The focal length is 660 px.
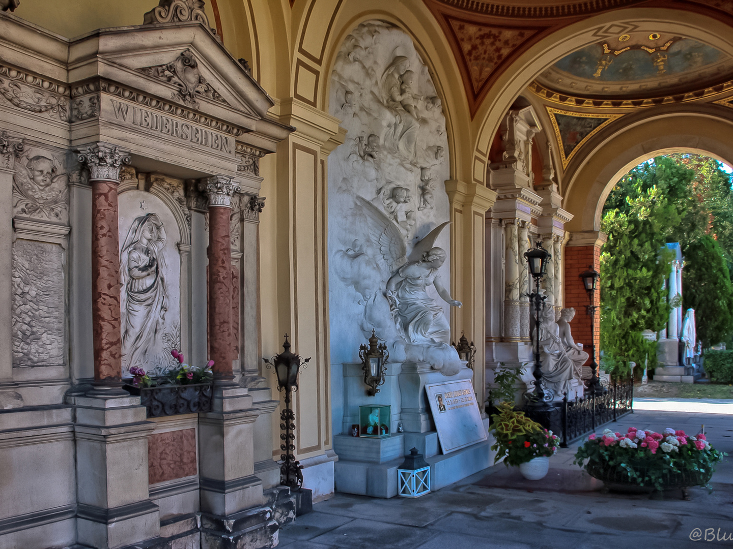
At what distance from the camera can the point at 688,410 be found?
49.5ft

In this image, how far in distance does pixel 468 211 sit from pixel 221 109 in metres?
6.15

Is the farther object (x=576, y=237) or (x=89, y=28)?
(x=576, y=237)

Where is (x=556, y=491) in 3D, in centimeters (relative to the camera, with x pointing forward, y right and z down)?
(722, 208, 239)

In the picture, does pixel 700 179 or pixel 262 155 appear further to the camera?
pixel 700 179

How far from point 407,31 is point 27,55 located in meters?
6.03

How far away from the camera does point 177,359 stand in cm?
532

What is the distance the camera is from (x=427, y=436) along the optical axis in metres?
7.56

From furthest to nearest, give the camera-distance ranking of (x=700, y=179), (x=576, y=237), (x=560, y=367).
(x=700, y=179) → (x=576, y=237) → (x=560, y=367)

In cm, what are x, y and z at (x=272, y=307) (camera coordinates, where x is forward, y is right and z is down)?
(678, -97, 34)

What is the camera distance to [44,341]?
14.9 feet

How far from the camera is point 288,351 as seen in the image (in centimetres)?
634

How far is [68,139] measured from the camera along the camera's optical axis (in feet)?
15.5

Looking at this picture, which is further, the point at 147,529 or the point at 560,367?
the point at 560,367

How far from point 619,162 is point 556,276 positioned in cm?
321

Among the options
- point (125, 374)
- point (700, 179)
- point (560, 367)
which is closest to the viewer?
point (125, 374)

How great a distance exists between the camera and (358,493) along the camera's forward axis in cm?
702

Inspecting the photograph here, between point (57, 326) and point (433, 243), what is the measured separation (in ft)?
17.5

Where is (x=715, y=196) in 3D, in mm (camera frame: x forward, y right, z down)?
(29605, 15720, -3498)

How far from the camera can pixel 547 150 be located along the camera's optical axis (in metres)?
15.2

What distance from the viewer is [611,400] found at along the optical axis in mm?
13379

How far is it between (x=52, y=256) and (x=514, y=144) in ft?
33.5

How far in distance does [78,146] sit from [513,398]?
7877 mm
